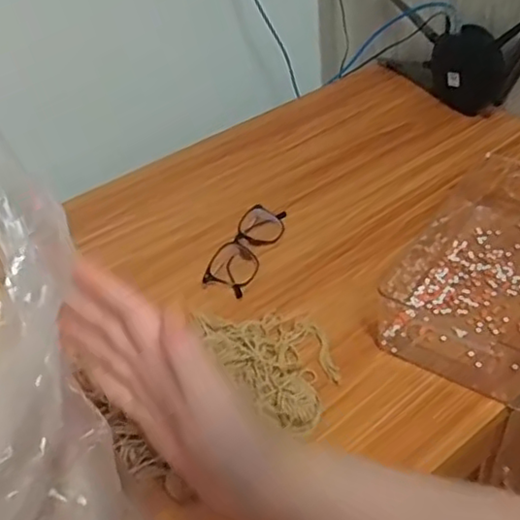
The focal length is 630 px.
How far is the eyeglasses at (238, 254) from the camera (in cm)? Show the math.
Opposite edges: (260, 204), (206, 285)
True span ≈ 11.0 cm
Apparent span = √((260 − 206)² + (285 − 204)²) = 97 px
Distance = focal length × true span / apparent span = 630 × 11.0 / 97 = 71.4 cm
